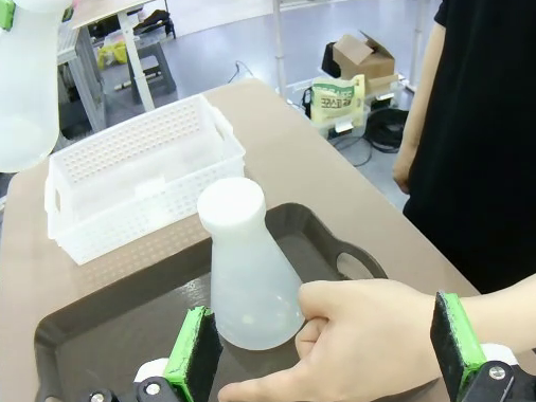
Is the white basket near (135, 178) supposed to come closer to the camera or go farther from the camera to get to the tray near (92, 344)? -> closer
Horizontally in the photo, is the path from the flask near (255, 280) to the white basket near (135, 178) to the right or to the left? -> left
Is the flask near (255, 280) to the left or right of the tray near (92, 344) in the image? -> right
Does the flask near (255, 280) come in wider than 4 centimeters? Write 1 for yes and 0 for no. -> 1
